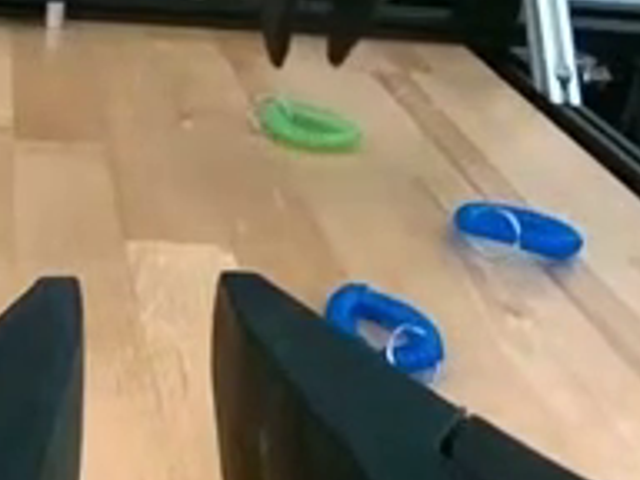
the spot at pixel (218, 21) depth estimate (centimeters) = 77.1
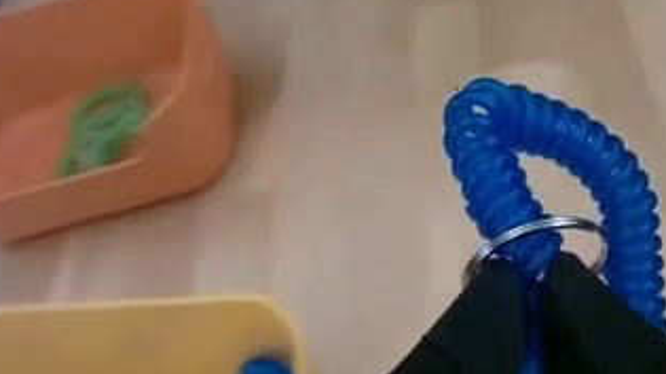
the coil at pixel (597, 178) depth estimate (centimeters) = 11.6
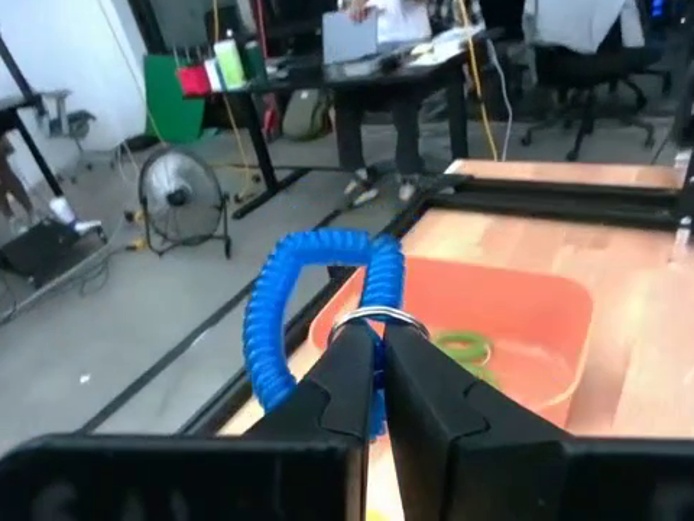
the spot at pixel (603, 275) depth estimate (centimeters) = 50.4
